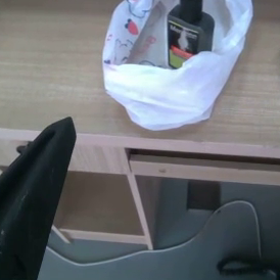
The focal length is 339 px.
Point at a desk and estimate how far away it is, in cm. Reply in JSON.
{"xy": [30, 63], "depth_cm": 55.7}
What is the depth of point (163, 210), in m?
1.162
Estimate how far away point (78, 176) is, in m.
1.095
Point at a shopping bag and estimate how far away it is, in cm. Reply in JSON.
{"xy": [163, 104], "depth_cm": 44.2}
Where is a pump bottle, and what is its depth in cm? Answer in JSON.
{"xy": [188, 27], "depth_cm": 46.4}
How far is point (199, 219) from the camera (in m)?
1.141
